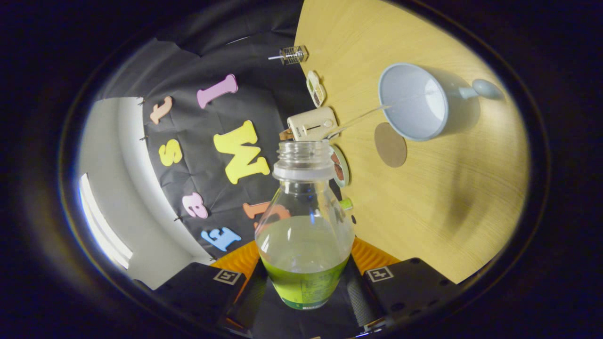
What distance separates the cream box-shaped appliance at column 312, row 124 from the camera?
about 18.2in
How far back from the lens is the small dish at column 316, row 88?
about 21.6in
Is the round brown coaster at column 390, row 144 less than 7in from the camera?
no
